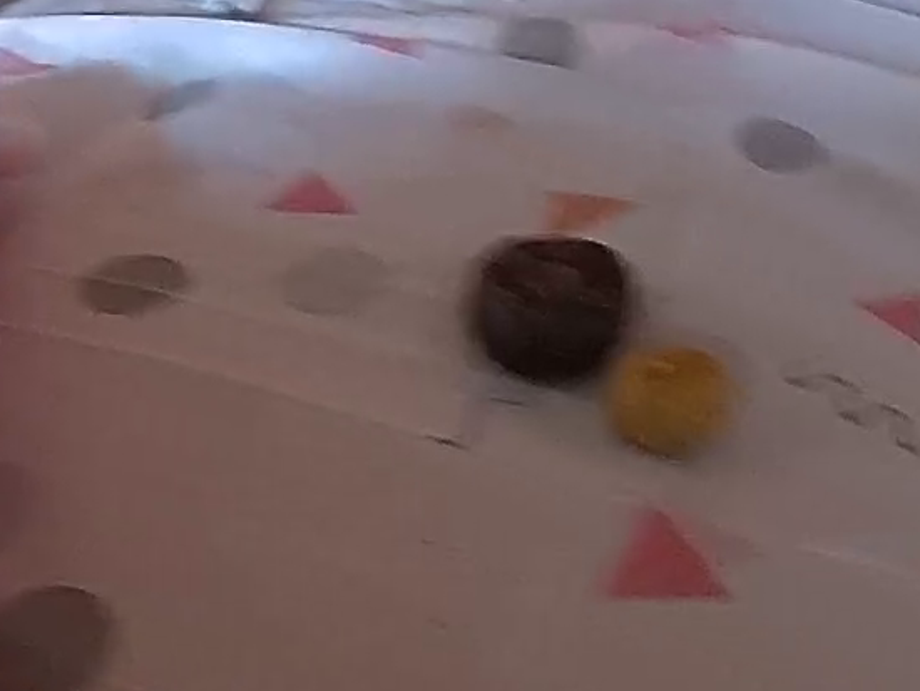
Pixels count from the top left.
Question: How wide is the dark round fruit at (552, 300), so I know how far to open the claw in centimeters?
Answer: 3.7 cm.

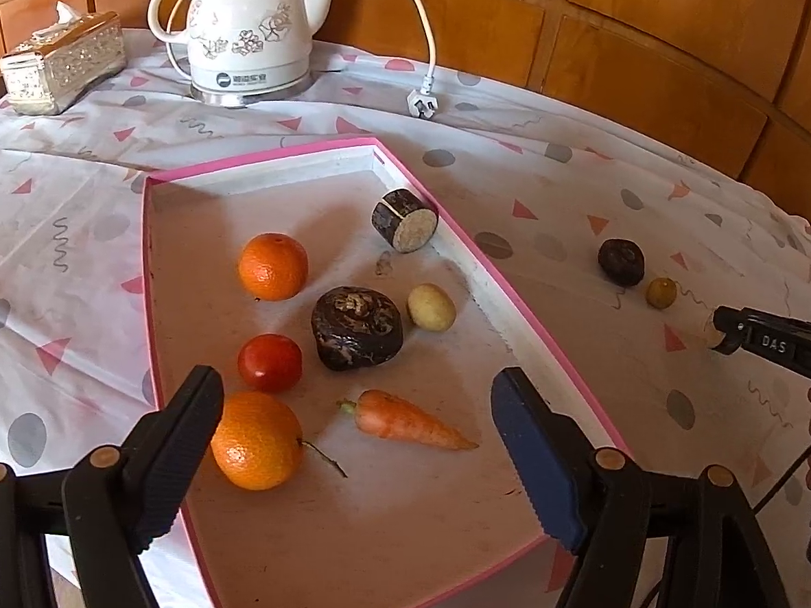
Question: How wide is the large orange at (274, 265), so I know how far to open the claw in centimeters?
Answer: 3.8 cm.

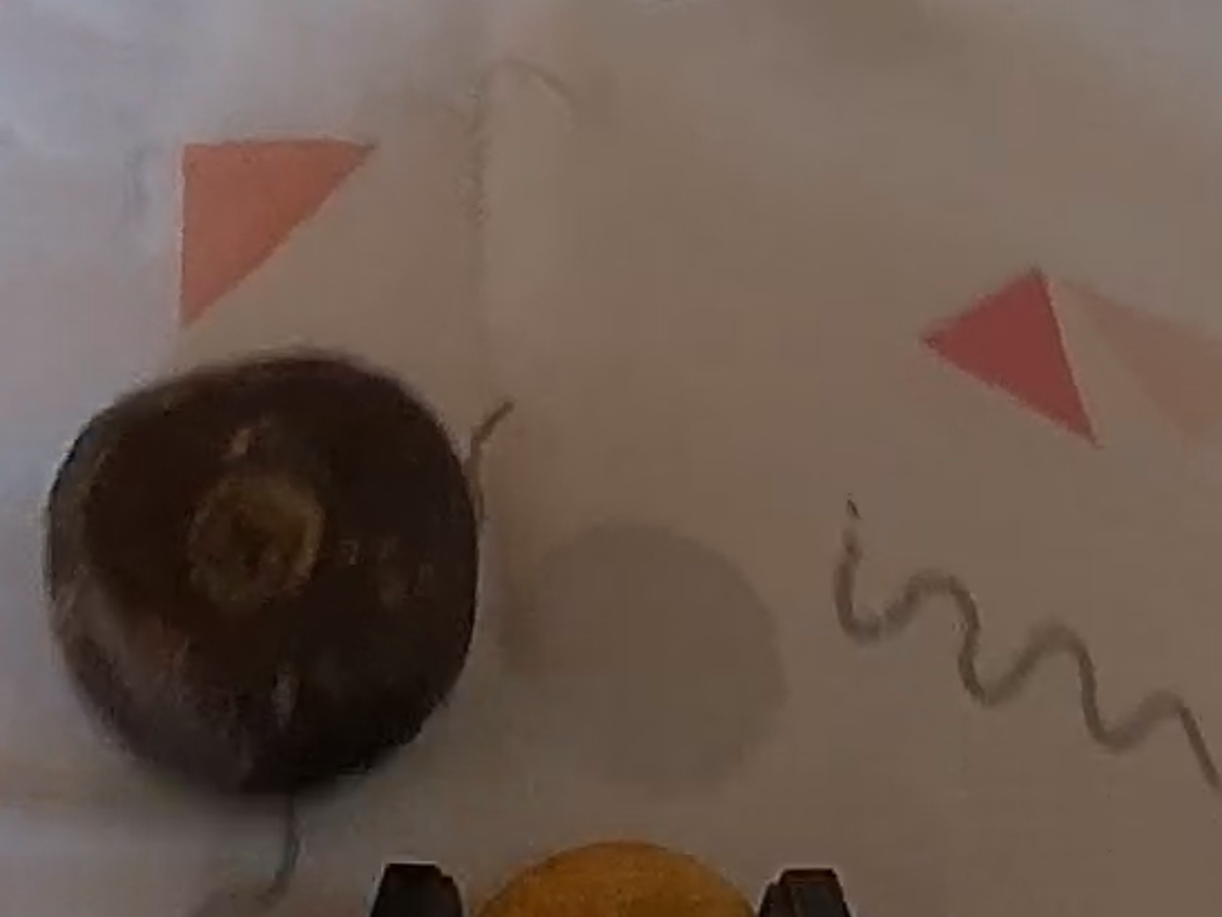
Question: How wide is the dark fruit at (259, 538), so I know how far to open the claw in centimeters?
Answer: 4.0 cm.

